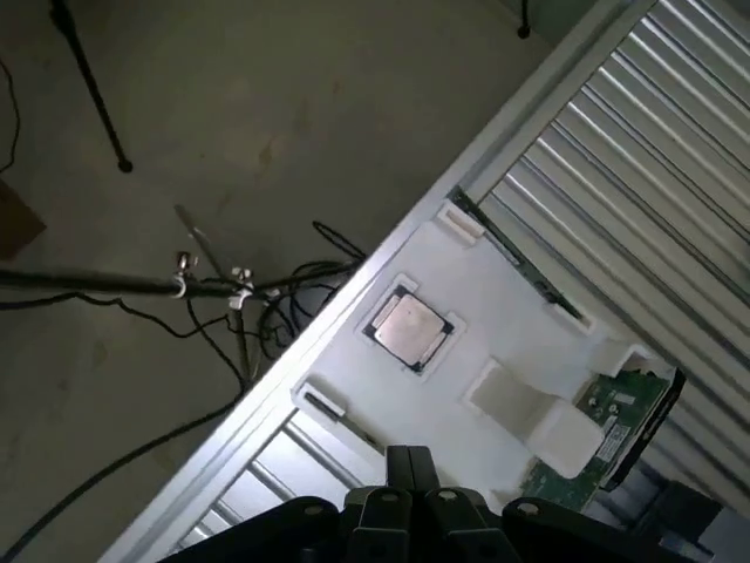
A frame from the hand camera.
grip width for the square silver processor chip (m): 0.05
